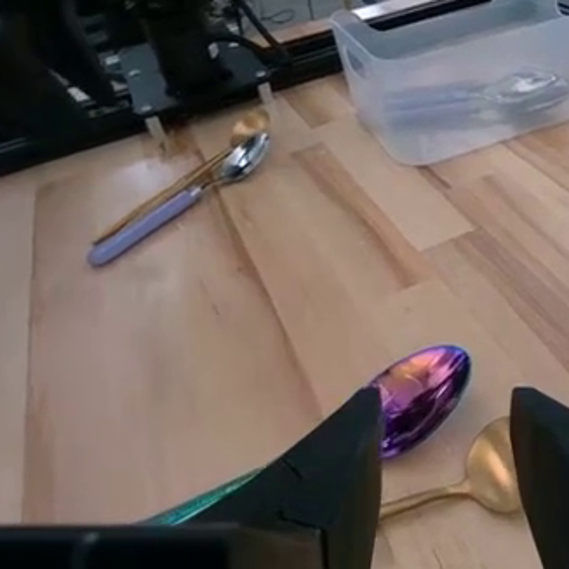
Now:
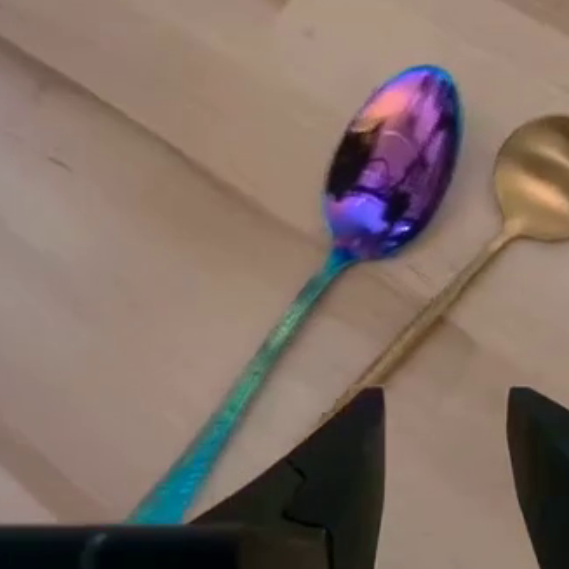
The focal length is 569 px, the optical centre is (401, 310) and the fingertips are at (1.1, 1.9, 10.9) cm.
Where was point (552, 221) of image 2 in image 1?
[495, 492]
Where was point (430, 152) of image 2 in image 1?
[431, 397]
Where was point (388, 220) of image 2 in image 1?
[389, 431]
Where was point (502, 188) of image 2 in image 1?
[473, 454]
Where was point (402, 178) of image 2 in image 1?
[407, 407]
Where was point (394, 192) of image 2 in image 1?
[398, 415]
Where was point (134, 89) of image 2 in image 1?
[288, 293]
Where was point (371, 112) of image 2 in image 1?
[408, 361]
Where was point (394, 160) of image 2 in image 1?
[404, 394]
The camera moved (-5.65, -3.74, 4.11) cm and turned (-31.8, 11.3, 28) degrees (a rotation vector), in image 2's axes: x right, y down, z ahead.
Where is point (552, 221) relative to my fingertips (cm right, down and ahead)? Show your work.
Match in image 1: (495, 492)
Lens distortion: small
With the camera's turn undone = (495, 492) rotated by (31.8, -11.3, -28) degrees = (379, 141)
Disparity in x = 379 - 552 = -173 px
Pixels from centre = 379 - 401 = -22 px
Depth = (focal length * move right - pixels from centre * move ahead) / disparity = (569 * (-5.65) - (-22) * 4.11) / (-173) = (-3214.85 - (-90.42)) / (-173) = -3124.43 / (-173) = 18.1 cm
Right of the camera = (x - centre x) * depth / focal length = (552 - 401) * 18.1 / 569 = 4.8 cm
Down from the camera = (y - centre y) * depth / focal length = (221 - 310) * 18.1 / 569 = -2.8 cm
Offset = (right, down, depth) - fingertips = (4.8, -2.8, 18.1) - (1.1, 1.9, 10.9) = (3.7, -4.7, 7.2) cm
Between the fingers? no
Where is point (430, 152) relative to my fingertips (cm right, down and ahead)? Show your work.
Match in image 1: (431, 397)
Lens distortion: small
With the camera's turn undone = (431, 397) rotated by (31.8, -11.3, -28) degrees = (276, 82)
Disparity in x = 276 - 430 = -154 px
Pixels from centre = 276 - 401 = -125 px
Depth = (focal length * move right - pixels from centre * move ahead) / disparity = (569 * (-5.65) - (-125) * 4.11) / (-154) = (-3214.85 - (-513.75)) / (-154) = -2701.1 / (-154) = 17.5 cm
Right of the camera = (x - centre x) * depth / focal length = (430 - 401) * 17.5 / 569 = 0.9 cm
Down from the camera = (y - centre y) * depth / focal length = (152 - 310) * 17.5 / 569 = -4.9 cm
Offset = (right, down, depth) - fingertips = (0.9, -4.9, 17.5) - (1.1, 1.9, 10.9) = (-0.2, -6.8, 6.6) cm
Between the fingers? no
